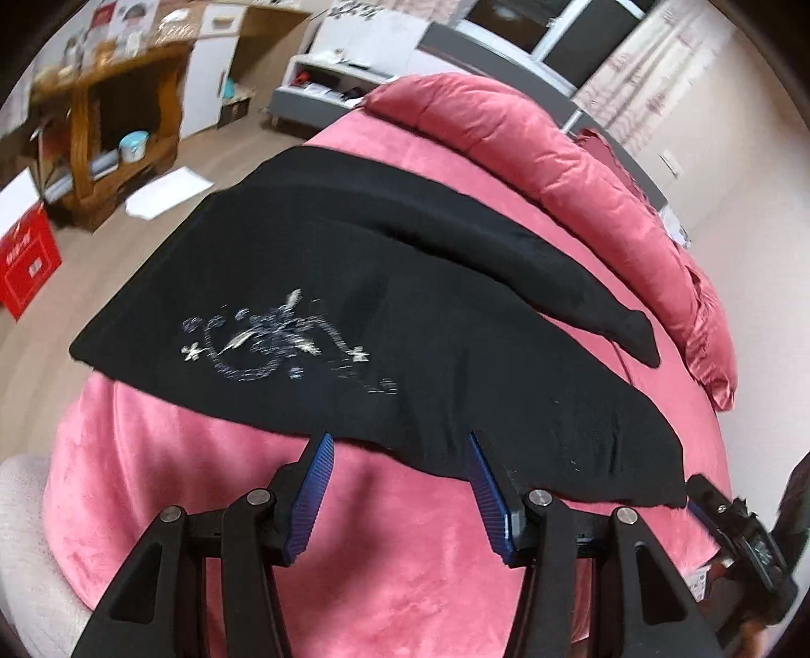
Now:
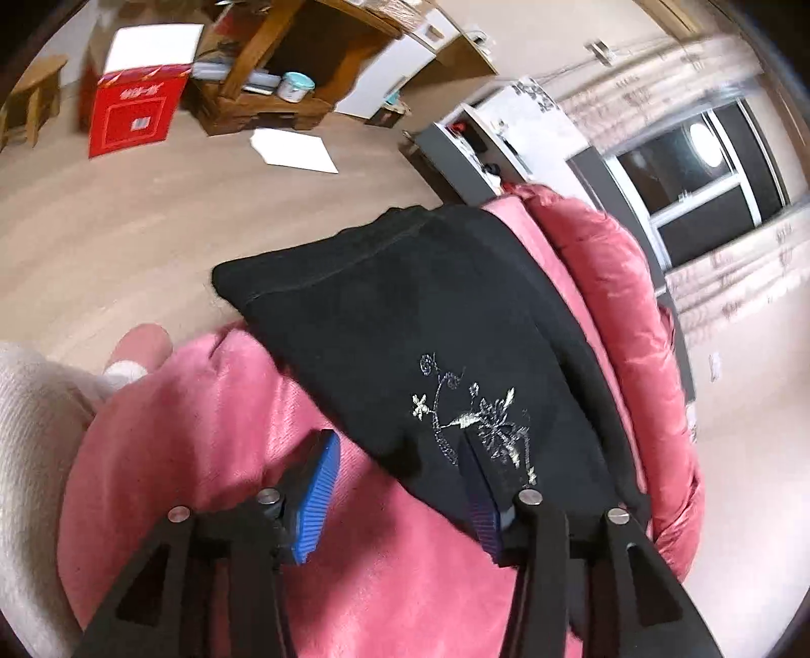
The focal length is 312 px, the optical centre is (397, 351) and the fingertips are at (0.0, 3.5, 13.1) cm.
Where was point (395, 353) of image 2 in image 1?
[157, 331]
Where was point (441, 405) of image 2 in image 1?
[214, 341]
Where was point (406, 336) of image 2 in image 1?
[163, 315]
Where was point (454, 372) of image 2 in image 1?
[219, 313]
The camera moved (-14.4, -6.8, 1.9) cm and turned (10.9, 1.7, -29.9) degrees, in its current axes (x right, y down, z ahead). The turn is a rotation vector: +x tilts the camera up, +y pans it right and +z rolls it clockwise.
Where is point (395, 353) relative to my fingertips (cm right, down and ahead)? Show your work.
Match in image 1: (157, 331)
Lens distortion: too large to triangulate
Depth by eye ≈ 15.9 cm
Right of the camera = (x - centre x) * depth / focal length = (395 - 397) * 15.9 / 312 = -0.1 cm
Down from the camera = (y - centre y) * depth / focal length = (353 - 351) * 15.9 / 312 = 0.1 cm
Offset = (right, down, depth) - fingertips = (-0.1, 0.1, 15.9) - (0.0, 3.5, 13.1) = (-0.1, -3.4, 2.8) cm
Is that point where the fingertips would close? no
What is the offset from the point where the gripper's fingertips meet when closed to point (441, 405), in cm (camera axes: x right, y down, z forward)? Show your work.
Match in image 1: (214, 341)
Lens distortion: too large to triangulate
Depth by eye ≈ 16.5 cm
Right of the camera = (x - centre x) * depth / focal length = (441 - 397) * 16.5 / 312 = 2.3 cm
Down from the camera = (y - centre y) * depth / focal length = (405 - 351) * 16.5 / 312 = 2.9 cm
Offset = (right, down, depth) - fingertips = (2.3, 2.9, 16.5) - (0.0, 3.5, 13.1) = (2.3, -0.6, 3.4) cm
Is that point where the fingertips would close? no
